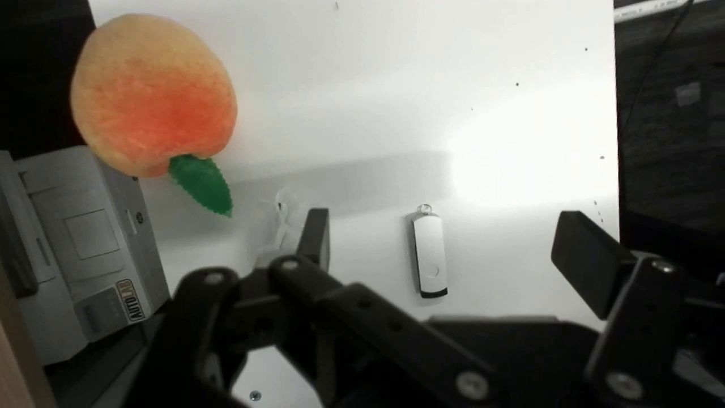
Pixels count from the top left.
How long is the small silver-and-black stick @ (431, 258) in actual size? 6.1 cm.
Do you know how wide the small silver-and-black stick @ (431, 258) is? 2.0 cm.
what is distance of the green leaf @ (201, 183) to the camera 22.3 cm.
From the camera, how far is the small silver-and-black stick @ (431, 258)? 26.6 cm.
